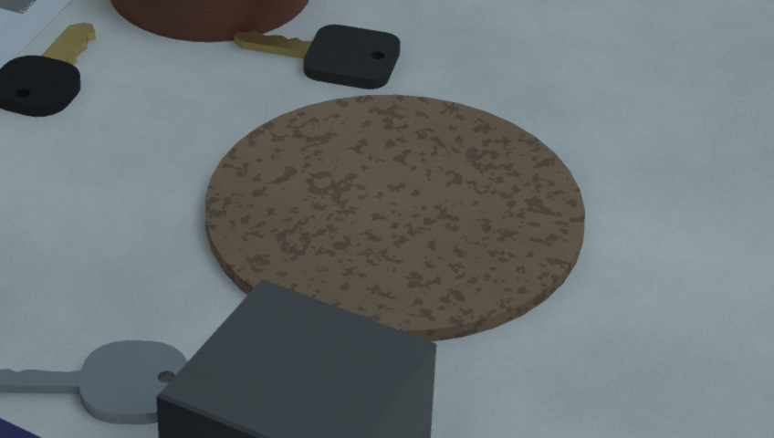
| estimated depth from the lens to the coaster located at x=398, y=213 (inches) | 21 |
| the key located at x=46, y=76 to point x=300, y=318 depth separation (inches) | 5 |
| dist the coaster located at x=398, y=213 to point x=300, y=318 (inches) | 4 |
